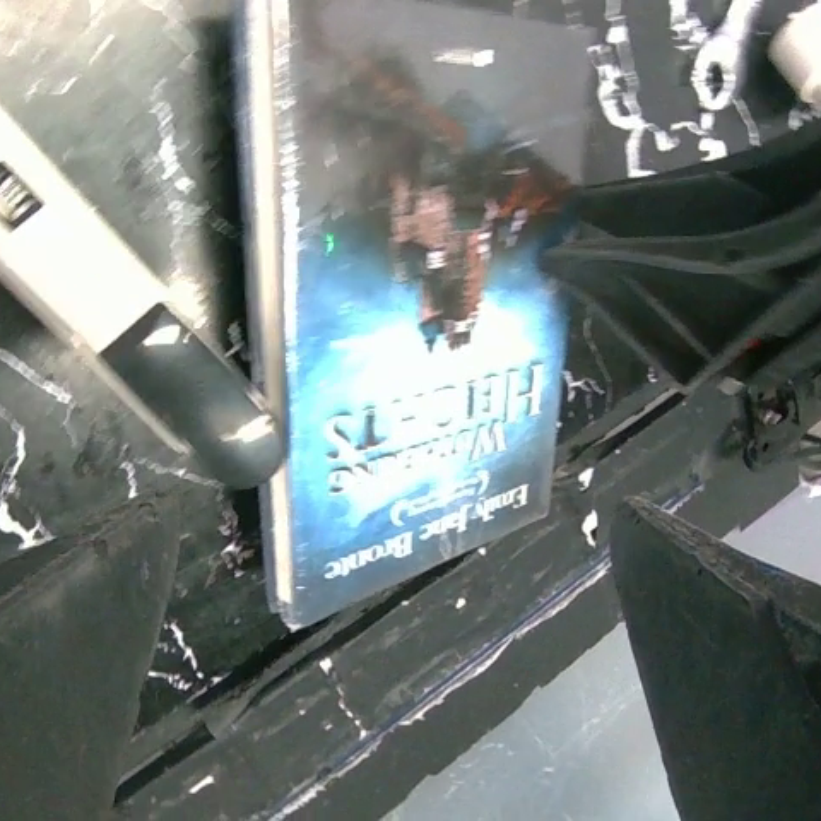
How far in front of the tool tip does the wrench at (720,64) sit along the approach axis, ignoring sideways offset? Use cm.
28
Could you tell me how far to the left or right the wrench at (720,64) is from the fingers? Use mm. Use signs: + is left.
-159
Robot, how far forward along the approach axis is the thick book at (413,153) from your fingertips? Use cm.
15
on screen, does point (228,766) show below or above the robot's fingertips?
below
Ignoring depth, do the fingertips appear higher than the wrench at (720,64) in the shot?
no
